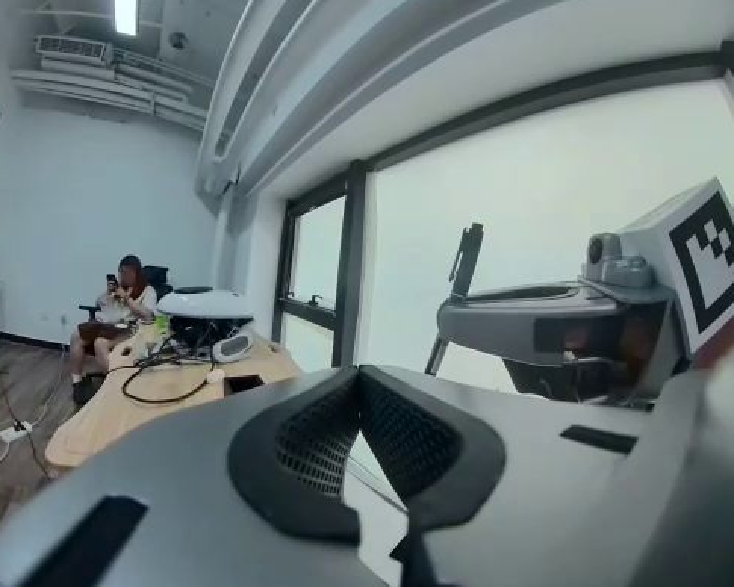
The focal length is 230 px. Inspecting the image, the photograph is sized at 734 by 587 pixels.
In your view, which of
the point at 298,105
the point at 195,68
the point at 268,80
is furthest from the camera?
the point at 195,68

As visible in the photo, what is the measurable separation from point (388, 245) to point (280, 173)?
2.917ft

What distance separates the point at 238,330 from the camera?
88.9 cm

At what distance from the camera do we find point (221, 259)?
2.022 meters

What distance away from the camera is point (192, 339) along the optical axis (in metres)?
0.772

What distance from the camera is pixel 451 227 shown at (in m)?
0.872

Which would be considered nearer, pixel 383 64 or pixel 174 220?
pixel 383 64

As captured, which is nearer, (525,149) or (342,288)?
(525,149)

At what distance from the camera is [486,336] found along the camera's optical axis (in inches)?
5.02

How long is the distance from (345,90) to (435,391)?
125.4cm

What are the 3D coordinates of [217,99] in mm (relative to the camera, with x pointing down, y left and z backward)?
(-983, 771, -777)

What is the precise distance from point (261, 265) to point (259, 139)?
3.405 ft

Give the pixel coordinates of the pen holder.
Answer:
[245, 385]

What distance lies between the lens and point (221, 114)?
91.0cm

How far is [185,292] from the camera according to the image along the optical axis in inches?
31.82

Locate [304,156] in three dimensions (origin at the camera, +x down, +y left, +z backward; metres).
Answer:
(-0.747, 0.337, -1.083)

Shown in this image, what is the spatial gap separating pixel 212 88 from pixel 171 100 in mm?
472

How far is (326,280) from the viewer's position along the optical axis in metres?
1.484
